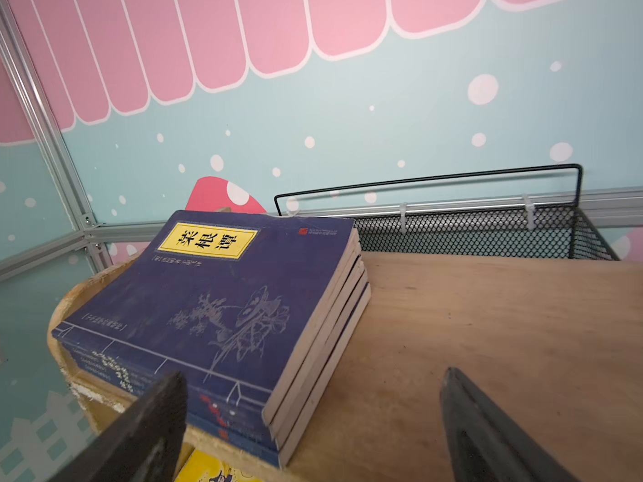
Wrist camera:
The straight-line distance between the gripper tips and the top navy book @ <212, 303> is 11.9 cm.
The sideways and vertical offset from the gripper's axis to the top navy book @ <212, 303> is 6.2 cm to the left and 4.7 cm down.
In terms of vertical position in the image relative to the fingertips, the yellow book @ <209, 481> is further down.
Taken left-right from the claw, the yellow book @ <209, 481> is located 9.6 cm to the left.
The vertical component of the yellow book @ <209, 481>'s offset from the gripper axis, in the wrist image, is 25.5 cm down.
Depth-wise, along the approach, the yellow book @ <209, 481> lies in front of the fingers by 9.3 cm.
